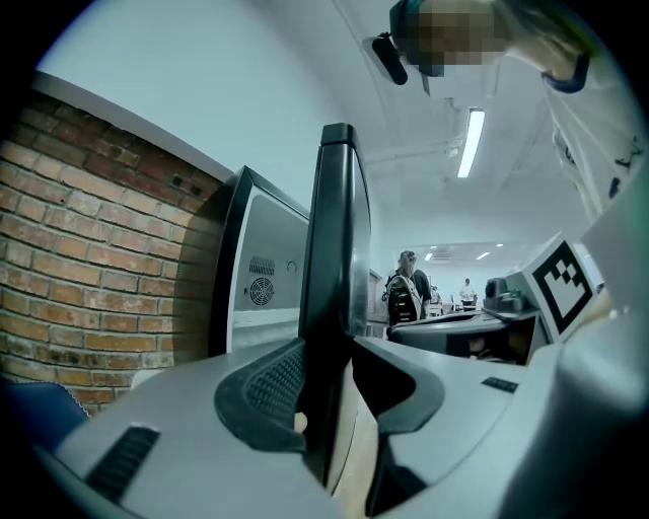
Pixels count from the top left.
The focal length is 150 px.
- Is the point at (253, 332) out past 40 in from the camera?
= no
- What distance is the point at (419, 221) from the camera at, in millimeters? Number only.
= 2872
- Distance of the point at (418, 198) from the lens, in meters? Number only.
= 2.746
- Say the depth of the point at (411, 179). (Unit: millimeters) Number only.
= 2295
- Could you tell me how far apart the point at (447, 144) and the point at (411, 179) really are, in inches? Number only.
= 40.3
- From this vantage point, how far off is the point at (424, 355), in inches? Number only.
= 2.7
